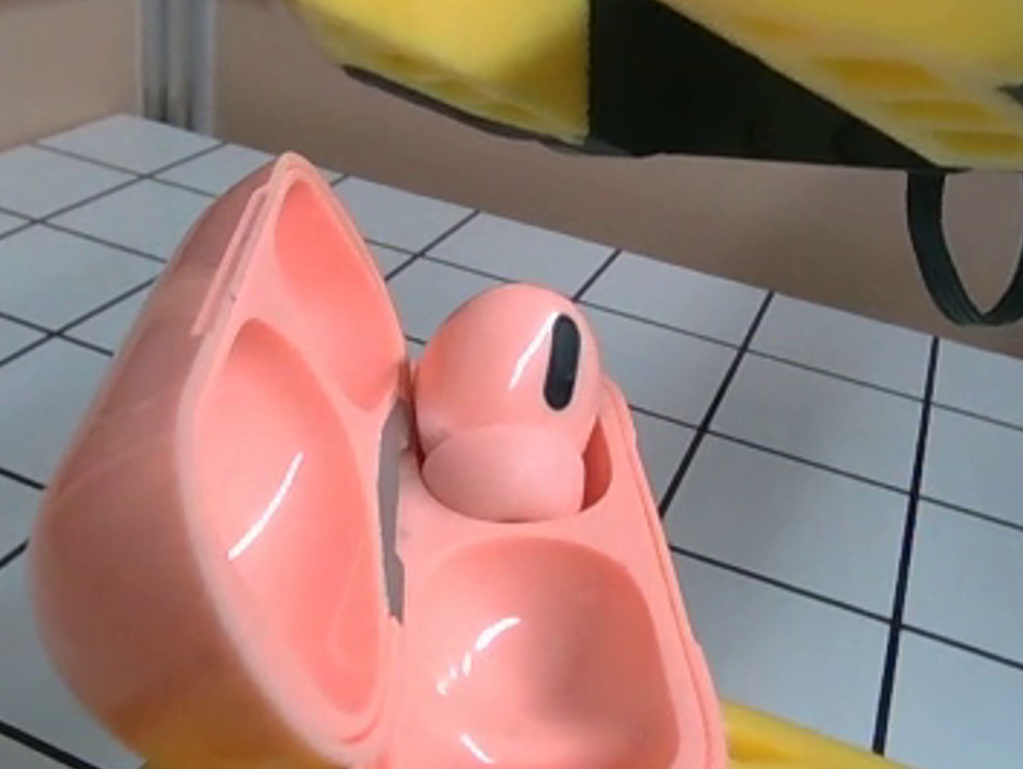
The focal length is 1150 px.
[request] Image question: is the pink earbud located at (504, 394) up or down from the salmon-pink charging case located at (530, 732)?
[reply] Up
[request] Hey, can you tell me if the pink earbud is narrower than 30 mm?
[reply] Yes
